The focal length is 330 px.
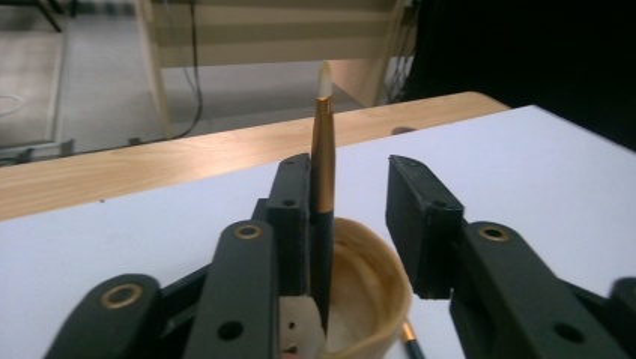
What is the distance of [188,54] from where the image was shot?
4.280ft

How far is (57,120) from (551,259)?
1929 mm

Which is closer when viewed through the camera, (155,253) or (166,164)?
(155,253)

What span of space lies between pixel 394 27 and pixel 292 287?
177.5 centimetres

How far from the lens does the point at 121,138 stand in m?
1.468

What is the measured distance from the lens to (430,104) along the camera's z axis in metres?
0.515

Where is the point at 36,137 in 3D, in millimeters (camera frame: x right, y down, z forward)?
(-1234, -185, 1405)

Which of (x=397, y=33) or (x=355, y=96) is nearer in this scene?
(x=397, y=33)

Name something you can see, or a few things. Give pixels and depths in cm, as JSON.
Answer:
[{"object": "cup", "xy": [367, 292], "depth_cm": 15.6}]

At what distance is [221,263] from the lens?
0.201ft

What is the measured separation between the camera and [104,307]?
0.055 m

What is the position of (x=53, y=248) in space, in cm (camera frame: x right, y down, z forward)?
(-17.0, 4.4, 20.6)

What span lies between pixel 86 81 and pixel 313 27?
1388mm

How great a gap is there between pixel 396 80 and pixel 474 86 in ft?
2.064

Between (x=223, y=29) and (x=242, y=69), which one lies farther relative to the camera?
(x=242, y=69)

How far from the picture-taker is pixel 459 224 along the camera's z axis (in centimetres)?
7.6

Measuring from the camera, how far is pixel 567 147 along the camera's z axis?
41.6 cm

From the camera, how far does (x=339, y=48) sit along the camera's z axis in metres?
1.608
